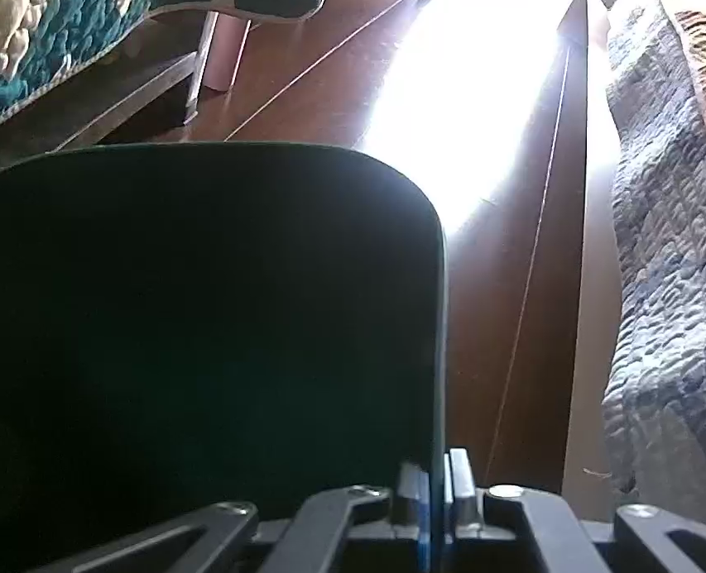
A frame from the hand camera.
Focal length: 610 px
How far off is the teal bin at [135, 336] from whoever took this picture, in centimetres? 21.1
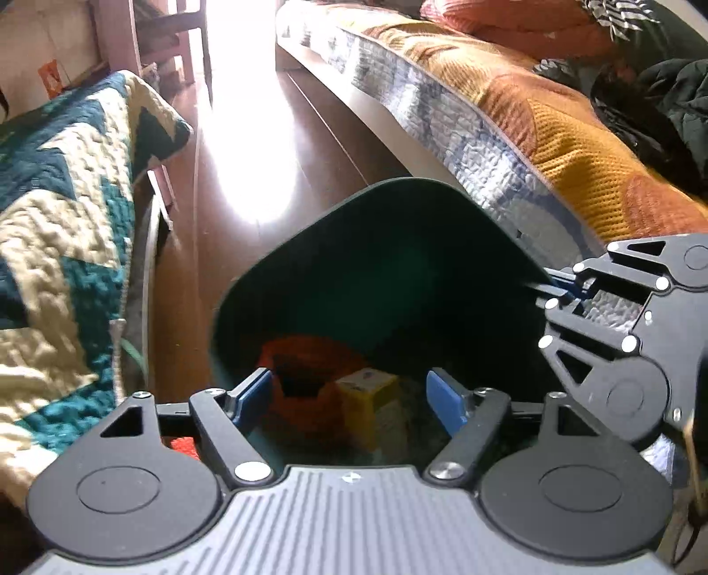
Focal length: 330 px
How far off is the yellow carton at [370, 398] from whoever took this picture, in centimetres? 26.9
